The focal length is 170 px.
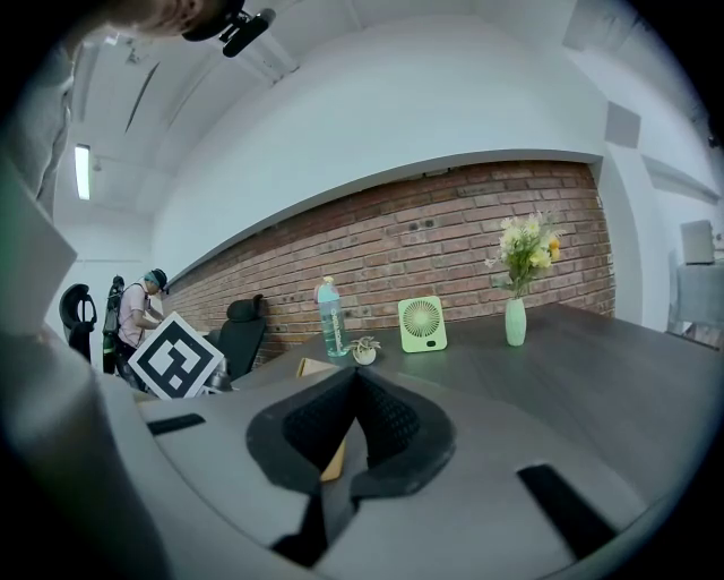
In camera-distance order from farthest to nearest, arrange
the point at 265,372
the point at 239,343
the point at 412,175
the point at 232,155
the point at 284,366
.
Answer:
the point at 232,155 > the point at 239,343 > the point at 412,175 > the point at 284,366 > the point at 265,372

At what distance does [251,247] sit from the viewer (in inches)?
41.30

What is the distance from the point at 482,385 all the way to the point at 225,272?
64.97 inches

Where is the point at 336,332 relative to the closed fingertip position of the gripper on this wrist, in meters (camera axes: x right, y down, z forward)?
(-0.074, 0.098, 0.442)

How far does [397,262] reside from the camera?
0.749 metres

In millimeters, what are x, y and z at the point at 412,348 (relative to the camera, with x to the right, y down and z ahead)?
(154, 185, 484)

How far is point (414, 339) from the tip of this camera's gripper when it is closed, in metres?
0.430

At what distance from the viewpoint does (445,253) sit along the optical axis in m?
0.680

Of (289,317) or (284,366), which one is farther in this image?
(289,317)

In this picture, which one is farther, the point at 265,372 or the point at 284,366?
the point at 284,366

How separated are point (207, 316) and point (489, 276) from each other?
2233mm

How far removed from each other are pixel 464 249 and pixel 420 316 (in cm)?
38.9

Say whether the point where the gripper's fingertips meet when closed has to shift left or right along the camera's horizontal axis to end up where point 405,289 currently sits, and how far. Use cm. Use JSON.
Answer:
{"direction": "right", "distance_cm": 20.5}

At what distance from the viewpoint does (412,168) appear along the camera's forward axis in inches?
23.68

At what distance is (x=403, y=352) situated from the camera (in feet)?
1.628

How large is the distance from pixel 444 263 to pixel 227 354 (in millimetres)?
1252

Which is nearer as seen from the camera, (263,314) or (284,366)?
(284,366)

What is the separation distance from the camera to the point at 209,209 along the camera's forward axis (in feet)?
3.403

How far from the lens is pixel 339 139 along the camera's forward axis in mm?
660

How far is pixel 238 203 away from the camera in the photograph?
35.60 inches

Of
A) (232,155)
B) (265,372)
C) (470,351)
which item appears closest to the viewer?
(470,351)

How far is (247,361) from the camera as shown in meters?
0.729

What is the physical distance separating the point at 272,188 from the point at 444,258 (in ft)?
3.116

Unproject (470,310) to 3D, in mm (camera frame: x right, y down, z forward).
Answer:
(470, 105, 660)

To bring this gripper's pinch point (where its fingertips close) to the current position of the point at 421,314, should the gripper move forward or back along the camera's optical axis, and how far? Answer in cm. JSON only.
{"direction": "forward", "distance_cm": 39.3}

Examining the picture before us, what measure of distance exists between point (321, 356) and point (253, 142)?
141.1 cm

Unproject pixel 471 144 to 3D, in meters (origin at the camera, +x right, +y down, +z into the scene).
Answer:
(0.433, -0.559, 0.484)
